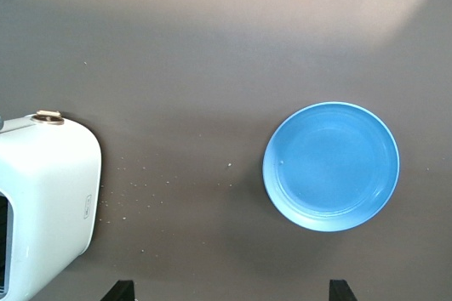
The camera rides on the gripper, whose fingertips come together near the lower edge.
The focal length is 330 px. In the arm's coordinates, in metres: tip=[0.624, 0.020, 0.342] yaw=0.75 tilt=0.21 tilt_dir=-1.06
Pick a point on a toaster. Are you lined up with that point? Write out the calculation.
Toaster: pixel (29, 210)
Going straight down, the gripper lands at: (258, 137)
Gap right in the image ≈ -0.252 m
Gap up in the image ≈ -0.045 m
Image right, in the arm's axes = (cos(yaw), sin(yaw)) = (cos(0.75), sin(0.75)) = (0.732, 0.682)
Image up, in the arm's axes = (-sin(yaw), cos(yaw)) = (-0.682, 0.732)
Move = gap right · image right + gap up · image up = -0.252 · (0.732, 0.682) + (-0.045) · (-0.682, 0.732) = (-0.154, -0.205) m
Goal = tip + move = (0.624, 0.020) + (-0.154, -0.205) = (0.470, -0.185) m
Distance to move = √((-0.154)² + (-0.205)²) = 0.256 m
Lined up (within 0.02 m)? 0.256 ≥ 0.02, so no
